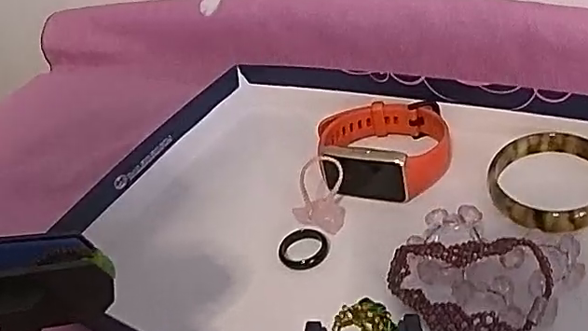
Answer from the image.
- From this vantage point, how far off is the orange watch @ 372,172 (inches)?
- About 10.2 inches.
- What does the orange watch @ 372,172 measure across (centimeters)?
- About 6.1 centimeters.
